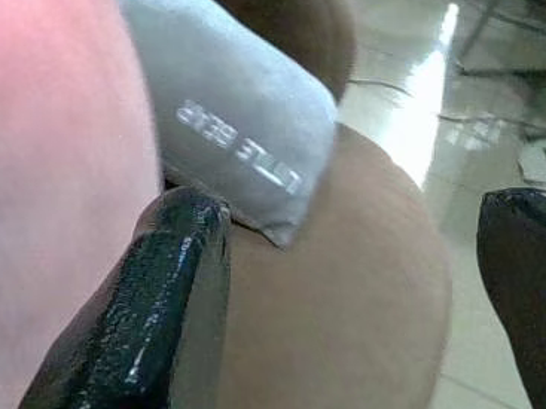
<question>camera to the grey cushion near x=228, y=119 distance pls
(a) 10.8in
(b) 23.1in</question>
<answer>b</answer>
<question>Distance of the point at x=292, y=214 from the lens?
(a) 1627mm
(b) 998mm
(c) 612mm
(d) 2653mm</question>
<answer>c</answer>
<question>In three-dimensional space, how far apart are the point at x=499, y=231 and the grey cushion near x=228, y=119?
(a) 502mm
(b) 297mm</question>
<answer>a</answer>
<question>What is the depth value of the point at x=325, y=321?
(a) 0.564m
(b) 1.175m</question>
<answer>a</answer>
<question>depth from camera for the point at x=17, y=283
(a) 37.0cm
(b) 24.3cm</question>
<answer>b</answer>
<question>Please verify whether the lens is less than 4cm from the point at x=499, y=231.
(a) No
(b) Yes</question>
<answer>a</answer>
